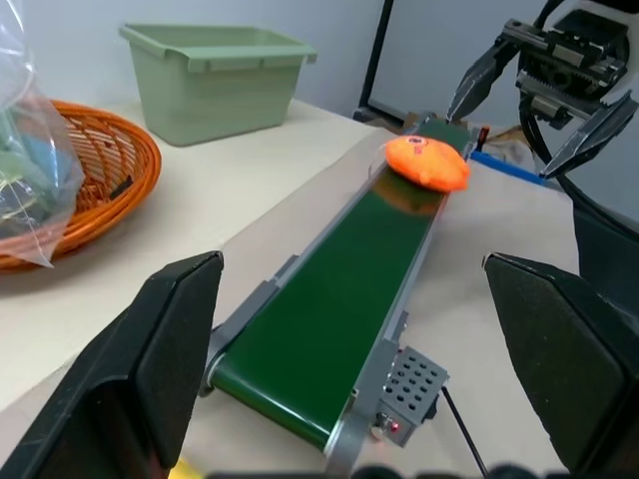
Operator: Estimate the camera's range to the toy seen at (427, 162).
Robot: Close to 16.9 in.
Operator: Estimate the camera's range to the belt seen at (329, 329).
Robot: Close to 10.6 in.
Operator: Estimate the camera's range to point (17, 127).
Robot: Close to 12.1 in.
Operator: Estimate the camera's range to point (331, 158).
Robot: Close to 26.0 in.
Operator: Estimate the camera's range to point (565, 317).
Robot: Close to 2.8 in.
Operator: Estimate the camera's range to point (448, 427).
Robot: Close to 11.5 in.
